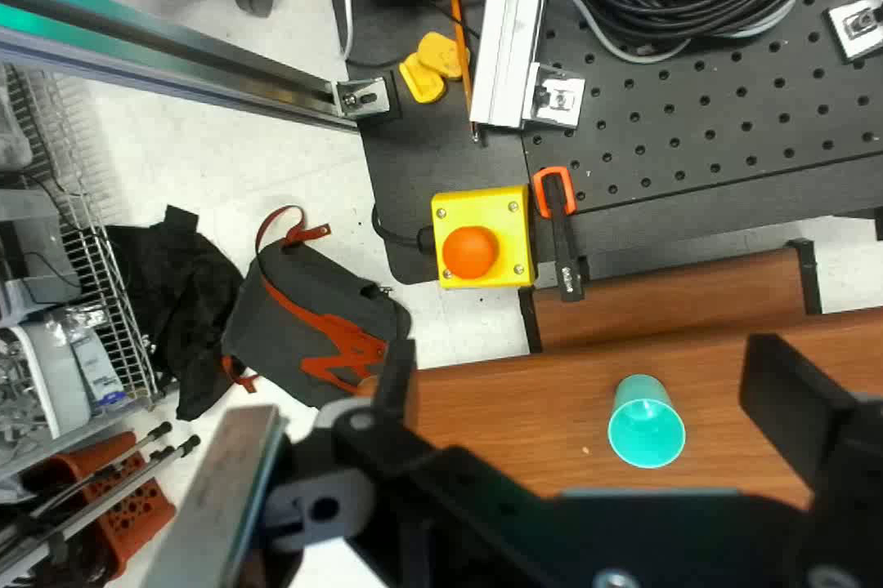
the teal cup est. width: 4.8 cm
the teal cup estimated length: 6.9 cm
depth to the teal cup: 41.0 cm
